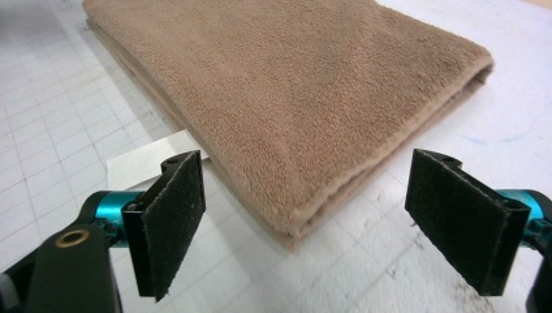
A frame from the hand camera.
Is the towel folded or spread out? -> The towel is folded.
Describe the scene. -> A brown, fuzzy towel lies on a pale surface marked with grid lines. A white tag sticks out from under its left edge. Two black gripper fingers with teal parts are on either side of its near corner.
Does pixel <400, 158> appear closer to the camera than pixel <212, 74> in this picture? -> yes
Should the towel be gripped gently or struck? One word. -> Gently
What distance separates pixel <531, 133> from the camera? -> approximately 19.0cm
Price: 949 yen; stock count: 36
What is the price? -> The price is 949 yen.
